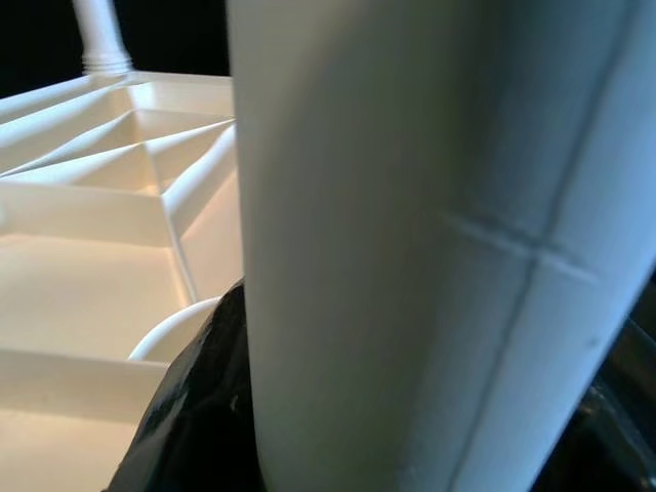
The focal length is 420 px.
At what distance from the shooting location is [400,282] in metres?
0.05

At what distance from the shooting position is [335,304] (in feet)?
0.18

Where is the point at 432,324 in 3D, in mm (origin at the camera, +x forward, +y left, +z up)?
(50, -13, -10)

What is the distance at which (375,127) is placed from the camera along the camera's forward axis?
0.04 metres

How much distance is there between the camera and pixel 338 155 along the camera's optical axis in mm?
47

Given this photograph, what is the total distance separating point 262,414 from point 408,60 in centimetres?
5.1

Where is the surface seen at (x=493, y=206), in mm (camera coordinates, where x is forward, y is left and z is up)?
(44, -18, 4)

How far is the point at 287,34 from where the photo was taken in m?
0.05

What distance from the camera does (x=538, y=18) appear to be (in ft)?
0.12

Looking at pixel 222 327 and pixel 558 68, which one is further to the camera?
pixel 222 327

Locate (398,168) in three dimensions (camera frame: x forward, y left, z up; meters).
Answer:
(0.045, -0.008, 0.008)

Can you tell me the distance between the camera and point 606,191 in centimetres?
4.4

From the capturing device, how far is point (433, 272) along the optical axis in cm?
4.8

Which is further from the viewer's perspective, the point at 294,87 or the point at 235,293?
the point at 235,293

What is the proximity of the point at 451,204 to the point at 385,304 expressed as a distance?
0.01 m

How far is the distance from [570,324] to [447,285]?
1.8 cm

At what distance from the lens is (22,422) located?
0.455 feet

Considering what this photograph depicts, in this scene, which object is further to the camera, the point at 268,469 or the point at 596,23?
the point at 268,469

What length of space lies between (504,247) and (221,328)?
0.04m
